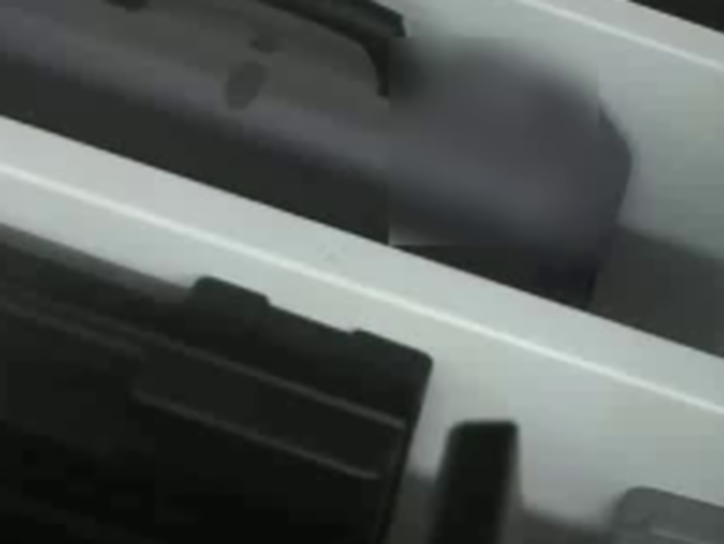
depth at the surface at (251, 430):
0.471 m.
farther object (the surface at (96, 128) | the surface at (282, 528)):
The surface at (96, 128).
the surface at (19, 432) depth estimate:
0.515 m.
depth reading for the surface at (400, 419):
0.479 m.
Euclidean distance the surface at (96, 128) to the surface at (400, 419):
0.227 m.
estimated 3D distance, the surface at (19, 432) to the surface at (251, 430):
0.094 m.
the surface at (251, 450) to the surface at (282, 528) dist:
0.042 m.
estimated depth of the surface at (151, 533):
0.528 m.
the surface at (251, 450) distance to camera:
0.474 m.
